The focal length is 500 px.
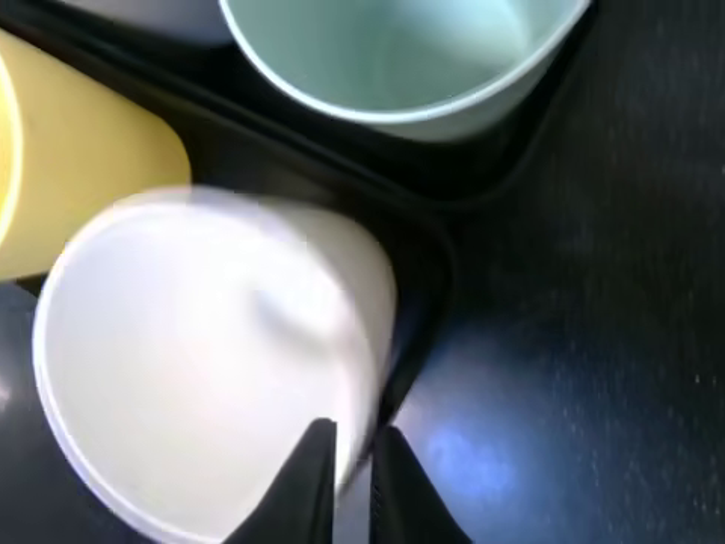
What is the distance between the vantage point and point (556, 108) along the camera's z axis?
0.151 metres

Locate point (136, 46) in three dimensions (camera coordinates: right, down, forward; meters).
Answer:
(-0.083, -0.083, 0.180)

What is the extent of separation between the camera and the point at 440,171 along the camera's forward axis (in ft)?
0.525

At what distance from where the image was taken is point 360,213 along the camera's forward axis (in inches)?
6.66

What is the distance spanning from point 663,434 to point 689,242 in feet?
0.191

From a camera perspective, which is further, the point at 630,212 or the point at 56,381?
the point at 630,212

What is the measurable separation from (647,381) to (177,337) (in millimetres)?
136

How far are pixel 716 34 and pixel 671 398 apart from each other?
0.104m

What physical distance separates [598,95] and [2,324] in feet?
0.864

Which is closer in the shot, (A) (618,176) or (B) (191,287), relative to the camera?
(B) (191,287)

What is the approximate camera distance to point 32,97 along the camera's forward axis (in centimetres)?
11.1

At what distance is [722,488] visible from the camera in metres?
0.148

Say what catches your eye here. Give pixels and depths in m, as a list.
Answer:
- cream cup (198, 377): 0.122 m
- green cup (399, 55): 0.161 m

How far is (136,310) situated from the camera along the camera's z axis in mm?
116

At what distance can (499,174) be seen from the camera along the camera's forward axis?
0.511ft

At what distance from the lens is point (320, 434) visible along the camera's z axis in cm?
9.1

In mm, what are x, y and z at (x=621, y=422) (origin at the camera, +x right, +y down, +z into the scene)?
(80, 47, 153)

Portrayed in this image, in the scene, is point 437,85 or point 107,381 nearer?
point 107,381
